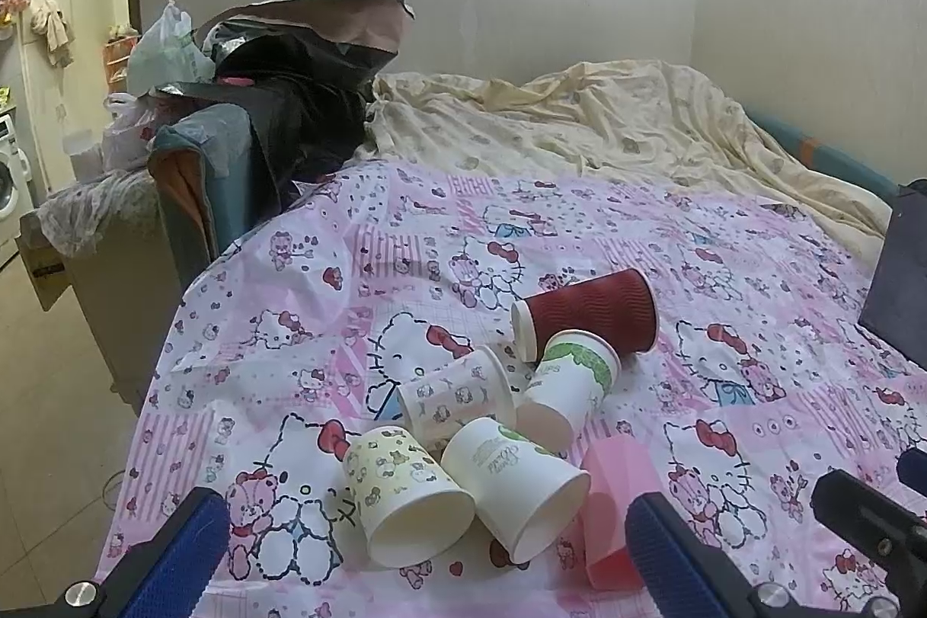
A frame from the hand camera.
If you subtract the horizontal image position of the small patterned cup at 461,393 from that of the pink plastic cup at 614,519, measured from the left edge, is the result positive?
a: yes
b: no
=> a: yes
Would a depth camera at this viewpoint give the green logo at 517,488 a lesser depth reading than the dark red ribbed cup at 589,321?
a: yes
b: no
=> a: yes
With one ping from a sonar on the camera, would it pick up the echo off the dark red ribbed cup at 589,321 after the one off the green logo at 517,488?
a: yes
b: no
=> a: yes
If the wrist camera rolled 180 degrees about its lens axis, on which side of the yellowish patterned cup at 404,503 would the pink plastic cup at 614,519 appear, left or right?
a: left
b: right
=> a: left
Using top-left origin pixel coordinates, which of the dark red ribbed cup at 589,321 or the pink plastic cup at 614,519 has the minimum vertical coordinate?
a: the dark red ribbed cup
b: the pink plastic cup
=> a: the dark red ribbed cup
